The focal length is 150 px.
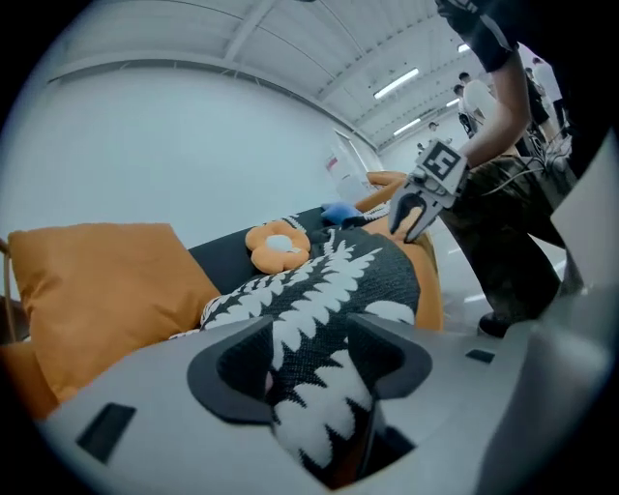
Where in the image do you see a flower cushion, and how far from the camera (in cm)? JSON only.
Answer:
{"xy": [277, 246], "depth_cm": 61.1}

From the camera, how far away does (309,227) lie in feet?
2.95

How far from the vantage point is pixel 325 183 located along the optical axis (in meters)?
1.40

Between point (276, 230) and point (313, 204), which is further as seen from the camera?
point (313, 204)

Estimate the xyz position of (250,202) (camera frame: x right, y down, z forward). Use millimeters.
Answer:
(-348, -245, 773)

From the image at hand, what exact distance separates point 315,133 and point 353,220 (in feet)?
5.72

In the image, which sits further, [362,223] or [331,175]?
[331,175]

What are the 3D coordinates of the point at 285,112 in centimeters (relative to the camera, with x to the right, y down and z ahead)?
(-31.6, -165.3, 141.8)

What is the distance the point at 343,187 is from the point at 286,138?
768mm

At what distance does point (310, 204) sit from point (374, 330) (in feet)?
3.71

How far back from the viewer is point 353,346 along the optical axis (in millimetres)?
78

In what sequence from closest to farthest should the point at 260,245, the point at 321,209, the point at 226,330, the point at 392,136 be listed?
the point at 226,330
the point at 260,245
the point at 321,209
the point at 392,136

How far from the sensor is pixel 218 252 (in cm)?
52.7

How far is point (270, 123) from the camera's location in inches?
45.41

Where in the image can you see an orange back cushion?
[105,281]

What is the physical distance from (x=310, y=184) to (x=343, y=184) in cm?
44.0

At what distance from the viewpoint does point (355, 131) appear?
3.46 m

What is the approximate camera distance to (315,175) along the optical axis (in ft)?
4.37

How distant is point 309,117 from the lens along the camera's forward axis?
185.0 cm
